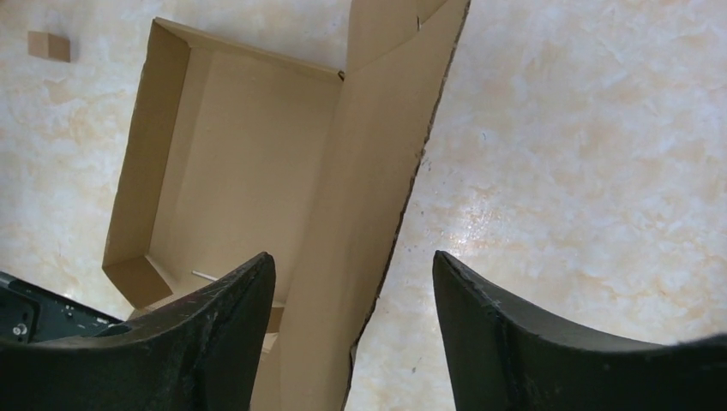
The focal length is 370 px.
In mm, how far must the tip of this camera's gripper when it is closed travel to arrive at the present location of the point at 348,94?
182

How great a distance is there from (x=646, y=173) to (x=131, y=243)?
21.47 inches

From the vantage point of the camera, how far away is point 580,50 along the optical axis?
1.164 feet

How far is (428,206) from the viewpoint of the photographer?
0.393 m

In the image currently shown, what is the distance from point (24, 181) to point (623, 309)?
0.700 m

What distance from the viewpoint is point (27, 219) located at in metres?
0.450

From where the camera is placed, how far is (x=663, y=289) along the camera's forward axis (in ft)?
1.244

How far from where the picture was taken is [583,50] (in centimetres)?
35.4

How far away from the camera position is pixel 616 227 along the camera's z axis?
0.375 metres

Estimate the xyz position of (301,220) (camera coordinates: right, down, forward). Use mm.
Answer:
(-69, 14, 410)

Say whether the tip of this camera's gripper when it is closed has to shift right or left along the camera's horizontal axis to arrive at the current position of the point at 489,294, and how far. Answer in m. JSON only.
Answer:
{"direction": "right", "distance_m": 0.038}

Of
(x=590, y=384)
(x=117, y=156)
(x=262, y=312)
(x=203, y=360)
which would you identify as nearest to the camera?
(x=590, y=384)

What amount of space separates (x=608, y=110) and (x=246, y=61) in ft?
1.215

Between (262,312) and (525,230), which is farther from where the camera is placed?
(525,230)

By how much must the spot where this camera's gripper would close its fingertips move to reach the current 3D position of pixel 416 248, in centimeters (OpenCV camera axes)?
(6.0, 2.4, 25.2)

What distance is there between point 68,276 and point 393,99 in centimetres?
50.4

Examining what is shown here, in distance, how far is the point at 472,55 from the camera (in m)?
0.366

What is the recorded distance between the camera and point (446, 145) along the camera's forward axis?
382 millimetres

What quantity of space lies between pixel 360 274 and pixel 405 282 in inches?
11.21

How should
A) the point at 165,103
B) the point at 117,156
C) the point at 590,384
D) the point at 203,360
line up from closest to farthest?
1. the point at 590,384
2. the point at 203,360
3. the point at 165,103
4. the point at 117,156

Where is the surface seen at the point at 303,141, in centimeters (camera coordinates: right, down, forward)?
(-6.5, -7.1, 39.7)

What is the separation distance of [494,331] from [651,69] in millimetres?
397

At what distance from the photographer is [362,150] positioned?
193 millimetres

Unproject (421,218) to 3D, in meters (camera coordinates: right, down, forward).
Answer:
(0.061, 0.012, 0.396)

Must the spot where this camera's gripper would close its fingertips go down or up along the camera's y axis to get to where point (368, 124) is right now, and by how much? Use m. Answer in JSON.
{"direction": "up", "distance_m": 0.064}

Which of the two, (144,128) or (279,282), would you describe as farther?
(279,282)

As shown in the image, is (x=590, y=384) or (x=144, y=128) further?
(x=144, y=128)
